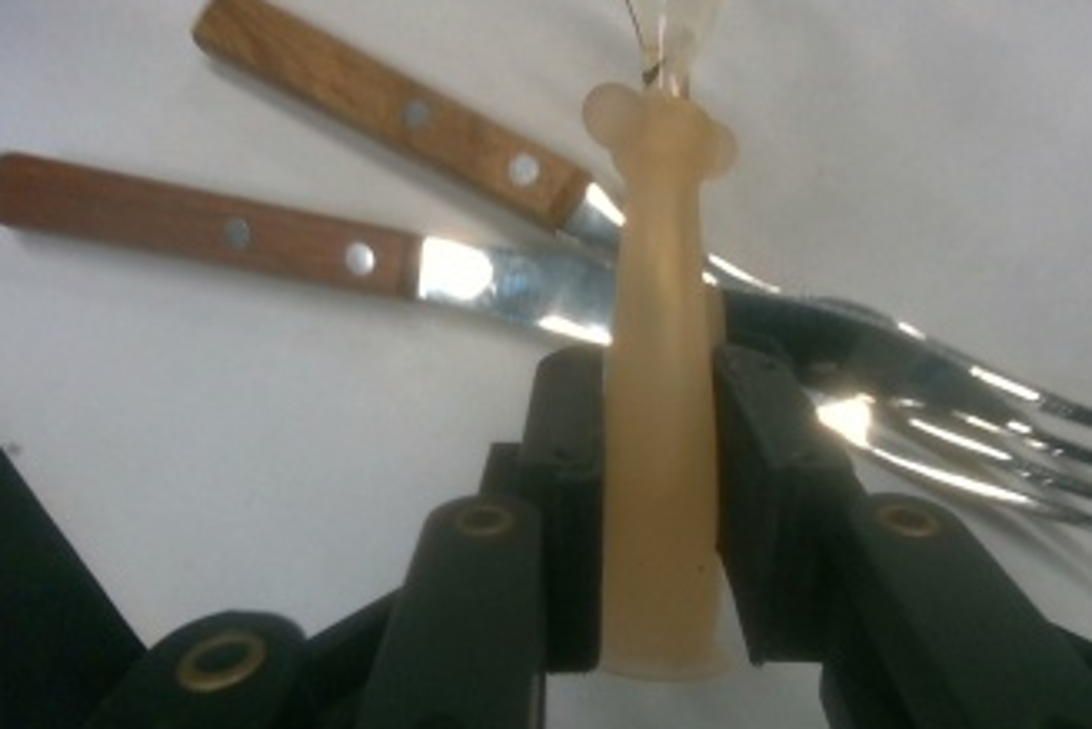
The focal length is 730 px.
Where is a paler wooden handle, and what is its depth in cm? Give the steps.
Pixel: (251, 34)
Edges: (376, 135), (406, 76)
Apparent span = √((406 − 376)² + (135 − 76)²) = 66 px
Physical span ≈ 1.3 cm
Depth = focal length × physical span / apparent span = 730 × 1.3 / 66 = 14.4 cm
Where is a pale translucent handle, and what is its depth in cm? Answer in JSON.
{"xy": [664, 138], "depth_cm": 9.1}
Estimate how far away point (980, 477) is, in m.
0.11
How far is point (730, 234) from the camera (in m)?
0.14
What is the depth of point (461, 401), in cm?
13.8
